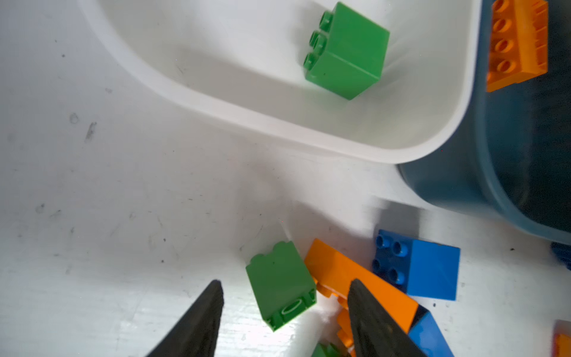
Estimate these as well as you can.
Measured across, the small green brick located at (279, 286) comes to 3.2 cm.
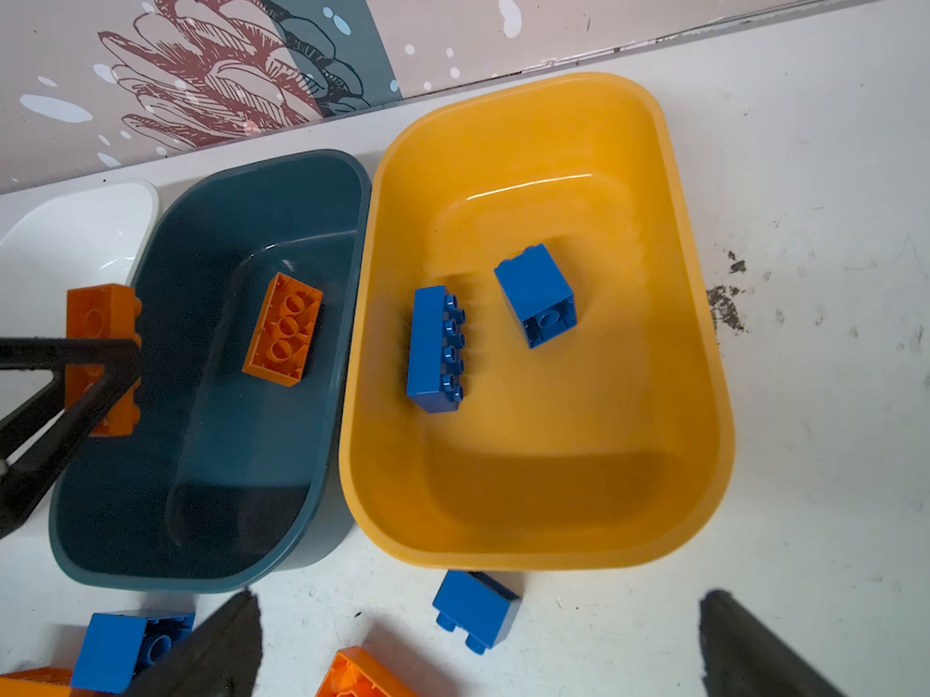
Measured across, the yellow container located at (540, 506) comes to 16.3 cm.
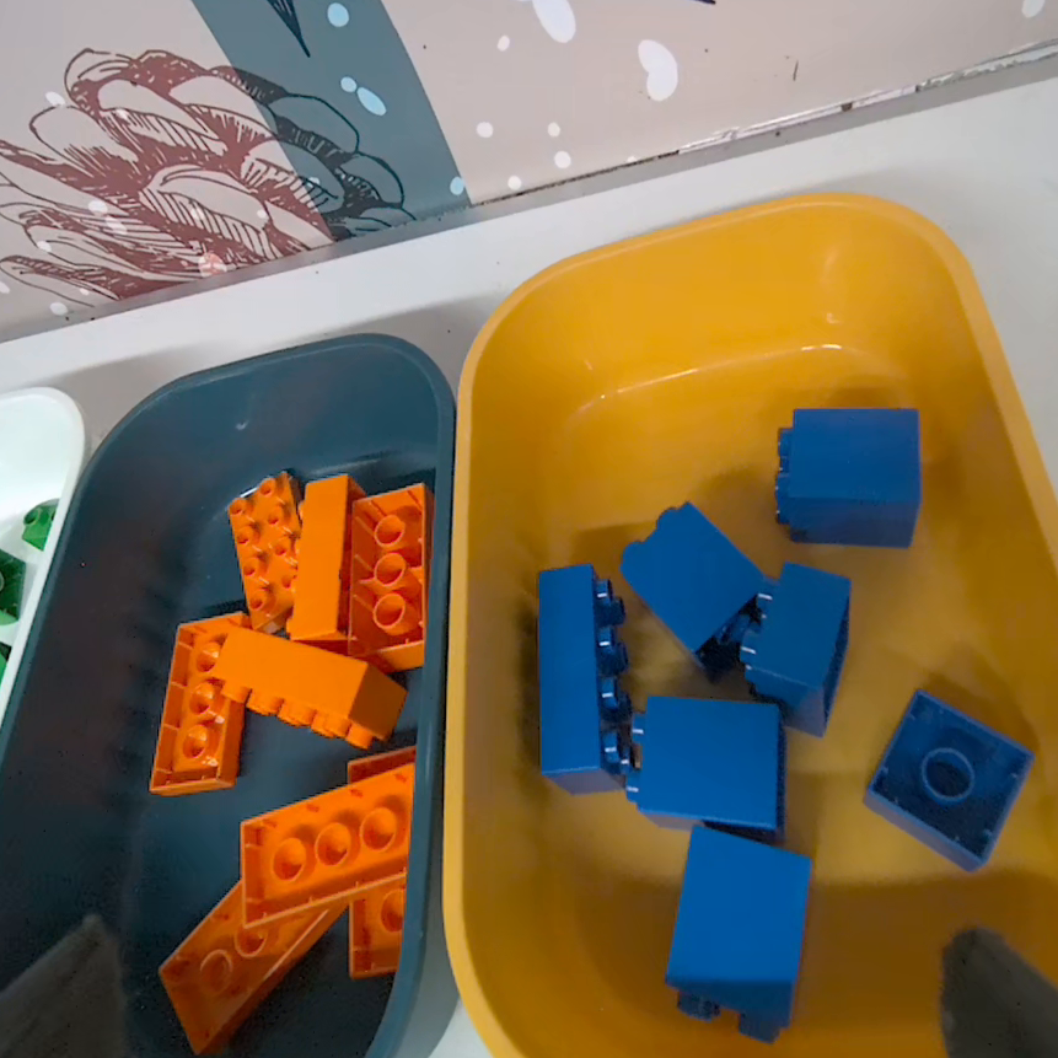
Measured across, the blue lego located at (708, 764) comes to 3.9 cm.
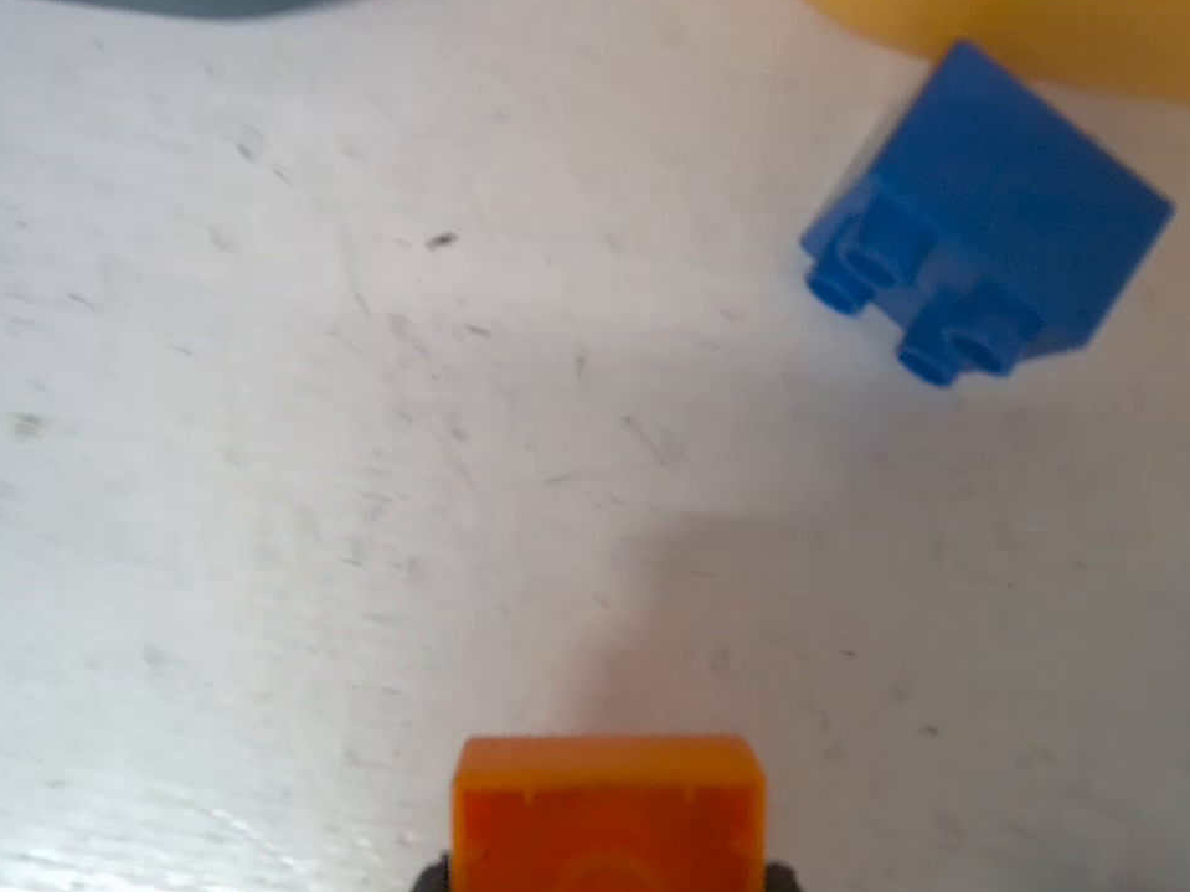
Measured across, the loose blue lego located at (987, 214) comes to 3.2 cm.
